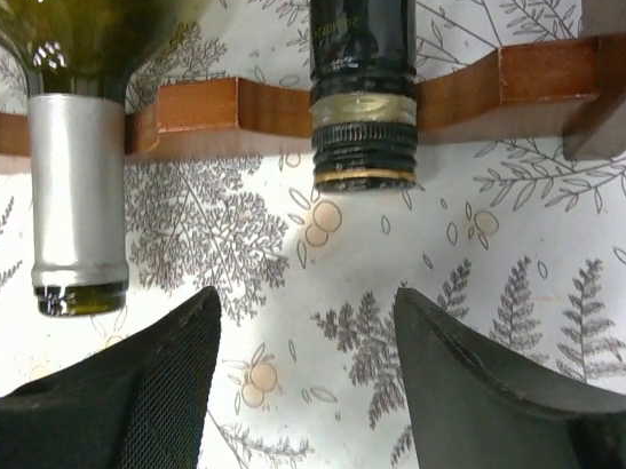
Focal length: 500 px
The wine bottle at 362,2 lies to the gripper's right.
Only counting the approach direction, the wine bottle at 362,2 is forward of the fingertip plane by 4.4 centimetres.
